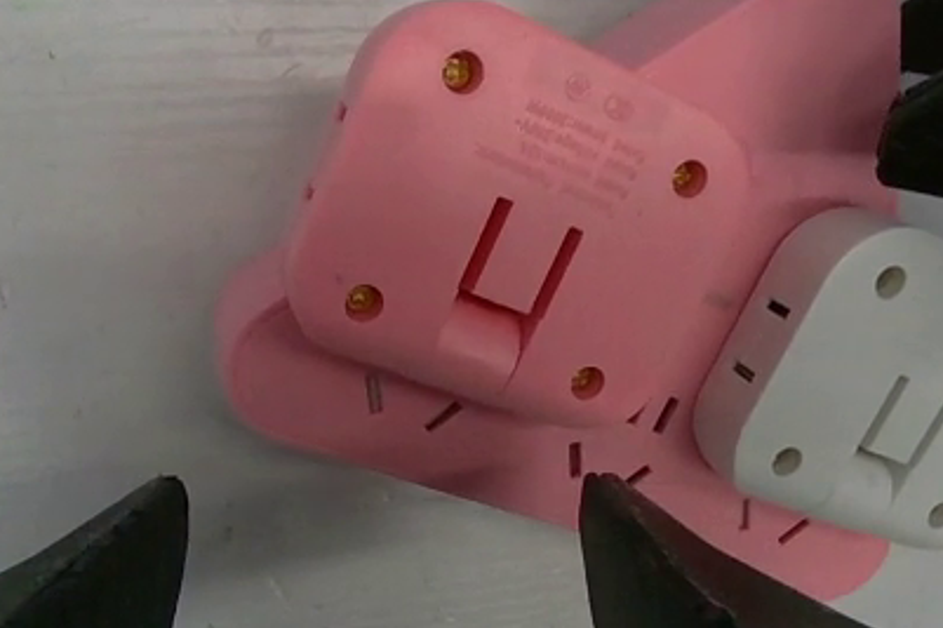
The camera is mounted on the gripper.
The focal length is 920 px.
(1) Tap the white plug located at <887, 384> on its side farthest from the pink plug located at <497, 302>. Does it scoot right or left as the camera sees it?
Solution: Left.
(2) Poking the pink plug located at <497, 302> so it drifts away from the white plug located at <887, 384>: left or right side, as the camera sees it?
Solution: Right.
